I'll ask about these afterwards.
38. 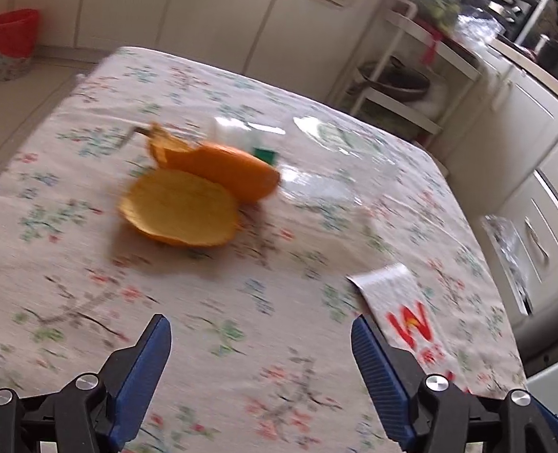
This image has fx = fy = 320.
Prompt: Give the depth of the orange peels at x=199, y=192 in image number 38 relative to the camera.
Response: Roughly 19.3cm

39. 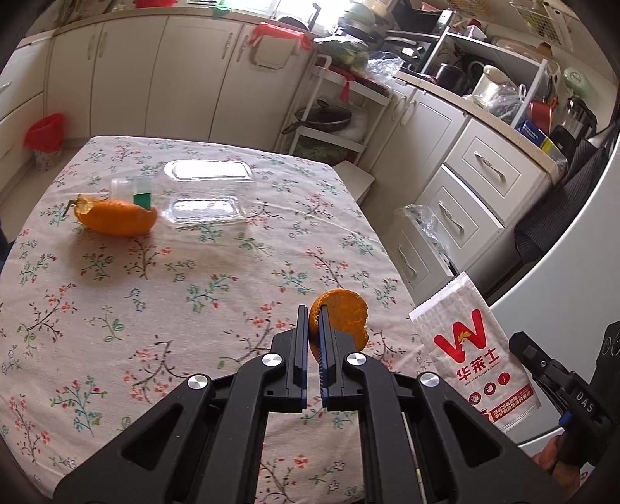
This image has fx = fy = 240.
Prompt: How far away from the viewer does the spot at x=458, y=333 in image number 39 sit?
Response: Roughly 16.5cm

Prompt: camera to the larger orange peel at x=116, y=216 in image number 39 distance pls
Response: Roughly 16.4cm

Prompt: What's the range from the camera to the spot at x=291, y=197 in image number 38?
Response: Roughly 26.2cm

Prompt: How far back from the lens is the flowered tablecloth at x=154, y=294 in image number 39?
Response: Roughly 17.2cm

